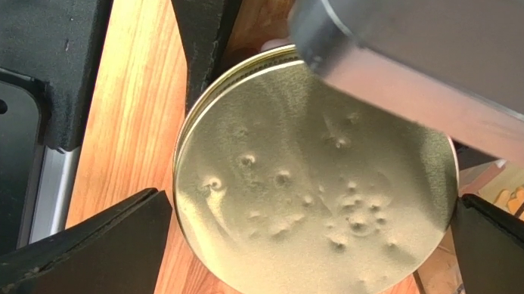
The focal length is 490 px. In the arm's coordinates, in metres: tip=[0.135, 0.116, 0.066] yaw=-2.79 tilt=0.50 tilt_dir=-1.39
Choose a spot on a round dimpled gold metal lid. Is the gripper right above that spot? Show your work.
Round dimpled gold metal lid: at (317, 180)
Going straight down, the gripper lands at: (307, 205)
Error right in the image: about 0.002 m
Error up in the image: about 0.012 m
Image right, in the arm's axes = (cos(yaw), sin(yaw)) = (cos(-2.79), sin(-2.79)) = (-0.939, -0.344)
Image up, in the arm's axes = (-sin(yaw), cos(yaw)) = (0.344, -0.939)
Move = error right * image right + error up * image up = 0.002 * (-0.939, -0.344) + 0.012 * (0.344, -0.939) = (0.002, -0.012) m
Target = tip + move = (0.135, 0.116) + (0.002, -0.012) = (0.137, 0.104) m
Length of the move = sqrt(0.002^2 + (-0.012)^2) = 0.012 m
Lined up (within 0.02 m)? 0.012 < 0.02, so yes
